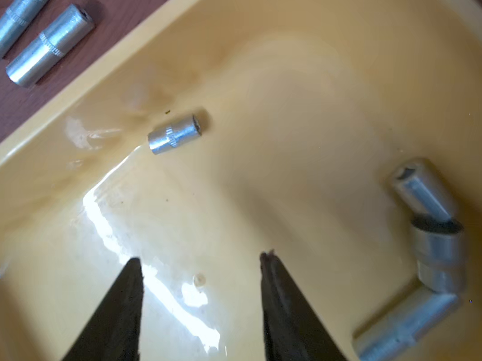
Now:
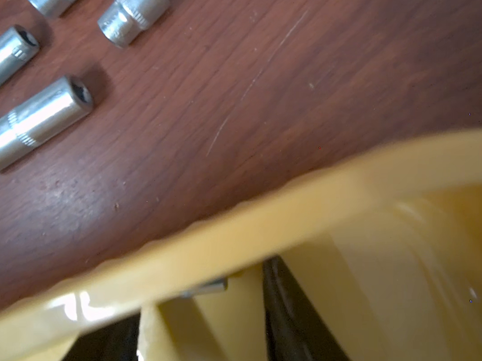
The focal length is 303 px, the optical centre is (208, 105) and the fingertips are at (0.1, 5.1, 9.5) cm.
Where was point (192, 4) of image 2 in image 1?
out of view
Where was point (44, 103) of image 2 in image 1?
[62, 23]
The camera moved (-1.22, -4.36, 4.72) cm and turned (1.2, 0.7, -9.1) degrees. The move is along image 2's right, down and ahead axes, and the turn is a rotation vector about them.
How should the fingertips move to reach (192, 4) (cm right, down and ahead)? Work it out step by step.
In image 1: out of view, so can't triangulate
Depth by eye ≈ 10.7 cm
Right of the camera ≈ -0.6 cm
Down from the camera ≈ -3.3 cm
From the fingertips = (right, down, depth) - fingertips = (-0.6, -3.3, 10.7) - (0.1, 5.1, 9.5) = (-0.7, -8.4, 1.2) cm
If I closed now, would that point be between the fingertips? no
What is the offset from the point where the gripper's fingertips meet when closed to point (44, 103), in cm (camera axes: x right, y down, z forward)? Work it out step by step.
In image 1: (62, 23)
Lens distortion: small, but non-square pixels can throw off triangulation
Depth by eye ≈ 10.3 cm
Right of the camera = (x - centre x) · depth / focal length = (44 - 208) · 10.3 / 303 = -5.6 cm
Down from the camera = (y - centre y) · depth / focal length = (103 - 105) · 10.3 / 303 = -0.1 cm
From the fingertips = (right, down, depth) - fingertips = (-5.6, -0.1, 10.3) - (0.1, 5.1, 9.5) = (-5.7, -5.2, 0.8) cm
If I closed now, would that point be between the fingertips? no
